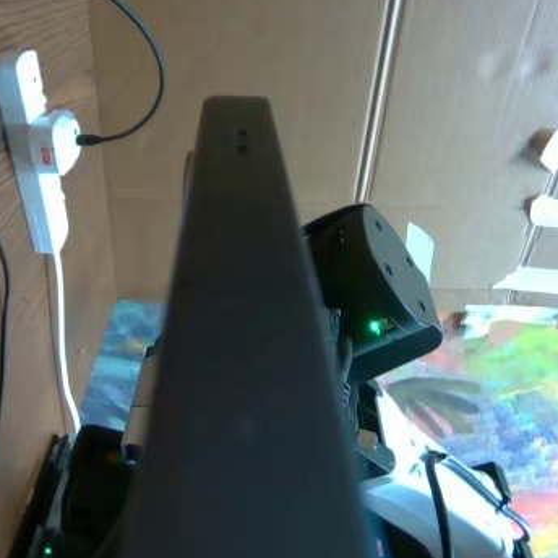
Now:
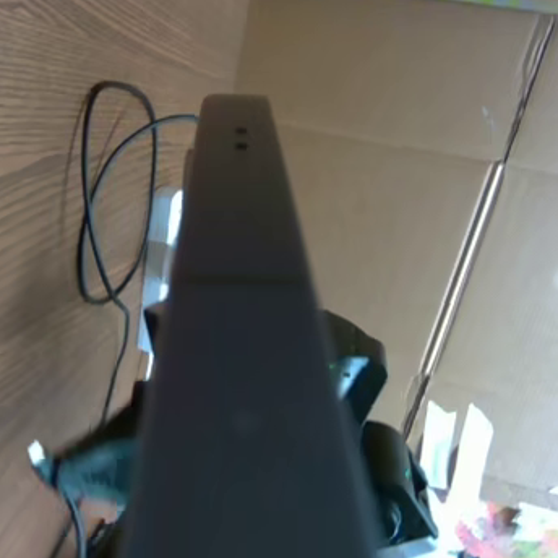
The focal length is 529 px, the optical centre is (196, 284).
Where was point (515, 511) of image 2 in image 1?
[462, 314]
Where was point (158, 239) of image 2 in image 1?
[15, 120]
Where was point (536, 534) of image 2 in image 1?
[482, 329]
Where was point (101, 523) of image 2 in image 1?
[53, 439]
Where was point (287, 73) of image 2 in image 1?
out of view
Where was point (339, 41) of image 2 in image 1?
out of view
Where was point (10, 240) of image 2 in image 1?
out of view
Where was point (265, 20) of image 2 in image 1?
out of view
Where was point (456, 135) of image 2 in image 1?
out of view
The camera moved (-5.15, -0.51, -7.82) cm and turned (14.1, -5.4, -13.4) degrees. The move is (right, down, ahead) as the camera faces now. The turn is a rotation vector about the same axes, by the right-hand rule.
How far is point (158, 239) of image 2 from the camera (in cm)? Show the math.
Match in image 1: (15, 120)
Lens distortion: small
With the camera's turn undone = (15, 120) rotated by (-14.1, 5.4, 13.4) degrees = (101, 228)
Shift in x = 101 - 158 = -57 px
Pixels from centre = 101 - 196 = -95 px
Depth = (focal length · move right - pixels from centre · move ahead) / shift = (529 · (-5.15) - (-95) · (-7.82)) / (-57) = (-2724.35 - 742.9) / (-57) = -3467.25 / (-57) = 60.8 cm
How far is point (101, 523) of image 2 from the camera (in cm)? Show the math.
Match in image 1: (53, 439)
Lens distortion: small
With the camera's turn undone = (53, 439) rotated by (-14.1, 5.4, 13.4) degrees = (43, 551)
Shift in x = 43 - 101 = -58 px
Pixels from centre = 43 - 196 = -153 px
Depth = (focal length · move right - pixels from centre · move ahead) / shift = (529 · (-5.15) - (-153) · (-7.82)) / (-58) = (-2724.35 - 1196.46) / (-58) = -3920.81 / (-58) = 67.6 cm
